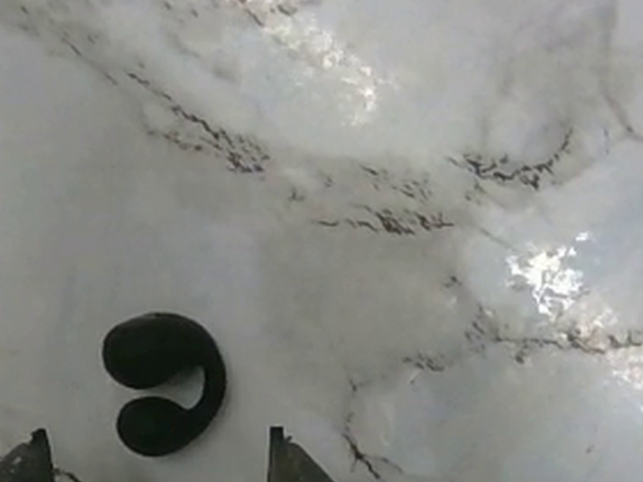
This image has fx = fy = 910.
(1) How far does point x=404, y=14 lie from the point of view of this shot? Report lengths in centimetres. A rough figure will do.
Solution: 17 cm.
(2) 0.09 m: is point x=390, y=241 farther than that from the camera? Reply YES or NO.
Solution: YES.
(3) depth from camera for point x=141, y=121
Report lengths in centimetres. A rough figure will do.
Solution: 17 cm.
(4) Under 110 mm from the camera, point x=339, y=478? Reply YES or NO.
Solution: NO.
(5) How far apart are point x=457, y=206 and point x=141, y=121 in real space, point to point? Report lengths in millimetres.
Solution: 61 mm.
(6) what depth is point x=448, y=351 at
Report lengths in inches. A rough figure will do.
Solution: 7 in.
